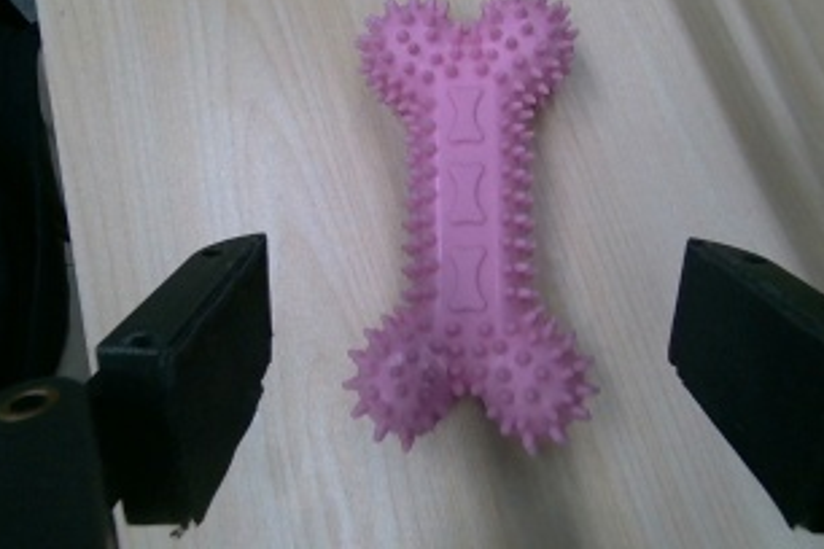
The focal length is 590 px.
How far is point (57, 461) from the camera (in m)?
0.054
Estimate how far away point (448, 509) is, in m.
0.153
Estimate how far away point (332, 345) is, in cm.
16.6
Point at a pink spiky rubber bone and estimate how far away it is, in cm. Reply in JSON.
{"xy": [472, 340], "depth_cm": 13.4}
